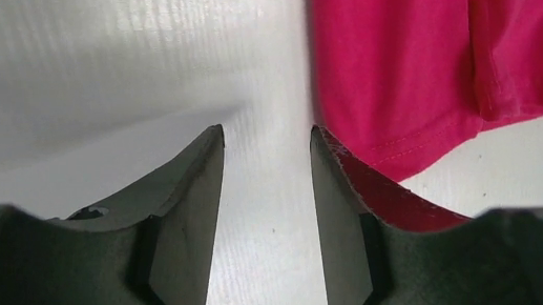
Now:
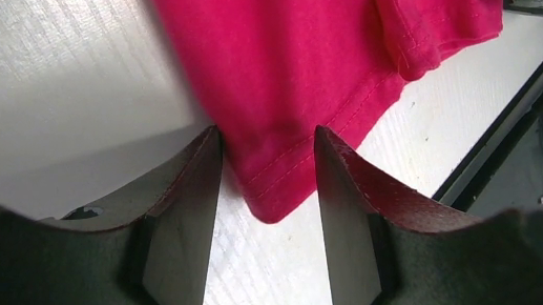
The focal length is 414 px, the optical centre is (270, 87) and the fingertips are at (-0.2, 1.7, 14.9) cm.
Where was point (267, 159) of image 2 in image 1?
[362, 147]
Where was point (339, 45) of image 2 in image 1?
[436, 77]
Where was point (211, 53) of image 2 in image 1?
[342, 51]
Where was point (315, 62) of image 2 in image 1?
[416, 83]
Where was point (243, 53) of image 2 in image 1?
[364, 58]
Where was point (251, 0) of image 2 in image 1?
[377, 22]
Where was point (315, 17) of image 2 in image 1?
[424, 49]
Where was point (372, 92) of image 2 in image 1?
[454, 123]
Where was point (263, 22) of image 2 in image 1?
[381, 40]
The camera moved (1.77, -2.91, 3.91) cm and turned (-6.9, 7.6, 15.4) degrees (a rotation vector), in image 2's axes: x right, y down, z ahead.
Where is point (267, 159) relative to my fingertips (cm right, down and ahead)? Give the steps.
Same point in image 1: (362, 147)
Lens distortion: small
With the camera's turn undone = (362, 147) rotated by (6.9, -7.6, -15.4) degrees = (311, 78)
Parallax in y = 78 - 159 = -81 px
Pixels from centre = 78 - 87 = -9 px
Depth = (focal length * move down - pixels from centre * move ahead) / parallax = (414 * (-2.91) - (-9) * 3.91) / (-81) = (-1204.74 - (-35.19)) / (-81) = -1169.55 / (-81) = 14.4 cm
Right of the camera = (x - centre x) * depth / focal length = (267 - 270) * 14.4 / 414 = -0.1 cm
Down from the camera = (y - centre y) * depth / focal length = (159 - 87) * 14.4 / 414 = 2.5 cm
From the fingertips = (right, down, depth) - fingertips = (-0.1, 2.5, 14.4) - (-0.2, 1.7, 14.9) = (0.1, 0.8, -0.5) cm
Between the fingers? yes
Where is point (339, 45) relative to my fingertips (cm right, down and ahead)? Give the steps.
Same point in image 1: (436, 77)
Lens distortion: small
With the camera's turn undone = (436, 77) rotated by (6.9, -7.6, -15.4) degrees = (363, -7)
Parallax in y = -7 - 45 = -52 px
Pixels from centre = -7 - 87 = -94 px
Depth = (focal length * move down - pixels from centre * move ahead) / parallax = (414 * (-2.91) - (-94) * 3.91) / (-52) = (-1204.74 - (-367.54)) / (-52) = -837.2 / (-52) = 16.1 cm
Right of the camera = (x - centre x) * depth / focal length = (339 - 270) * 16.1 / 414 = 2.7 cm
Down from the camera = (y - centre y) * depth / focal length = (45 - 87) * 16.1 / 414 = -1.6 cm
From the fingertips = (right, down, depth) - fingertips = (2.7, -1.6, 16.1) - (-0.2, 1.7, 14.9) = (2.9, -3.3, 1.2) cm
Between the fingers? no
